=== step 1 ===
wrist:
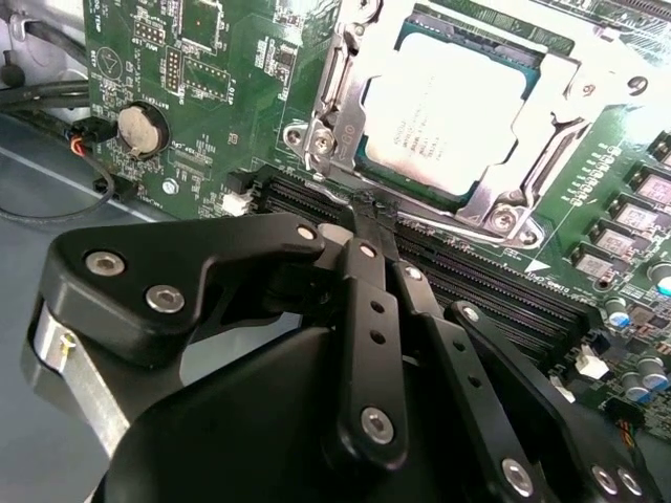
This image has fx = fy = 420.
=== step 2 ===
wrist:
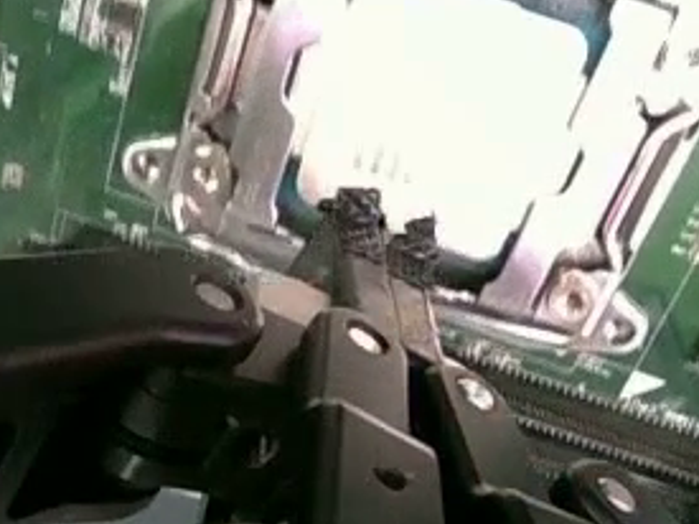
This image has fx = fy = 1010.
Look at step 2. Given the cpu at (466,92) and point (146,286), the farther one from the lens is the cpu at (466,92).
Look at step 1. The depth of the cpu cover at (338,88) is 13.8 centimetres.
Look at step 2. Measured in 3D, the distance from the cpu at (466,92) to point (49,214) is 8.5 centimetres.
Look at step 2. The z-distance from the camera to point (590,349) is 19.4 centimetres.
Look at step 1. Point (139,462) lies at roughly 5.1 centimetres from the camera.
